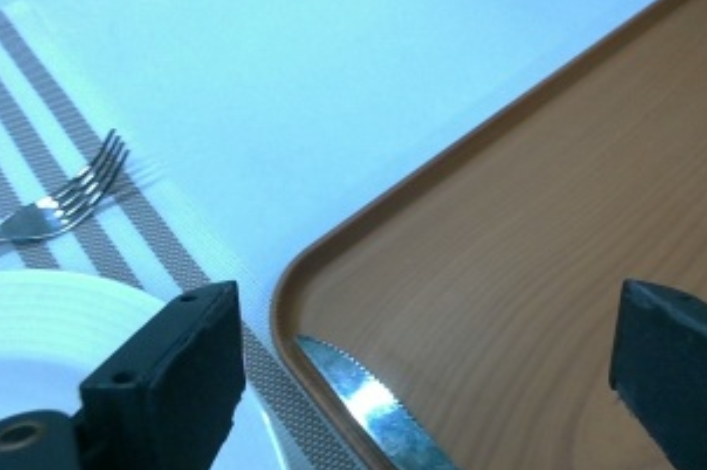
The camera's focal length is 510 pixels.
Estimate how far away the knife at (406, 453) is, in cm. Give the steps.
Real size ~ 1.4 cm
Edge pixels: (395, 463), (427, 436)
Size in pixels = sqrt((427 - 395)**2 + (463 - 436)**2) = 42 px
Depth = focal length * real size / size in pixels = 510 * 1.4 / 42 = 17.0 cm
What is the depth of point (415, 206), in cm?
21.6
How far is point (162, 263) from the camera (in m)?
0.21
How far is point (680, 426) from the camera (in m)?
0.07
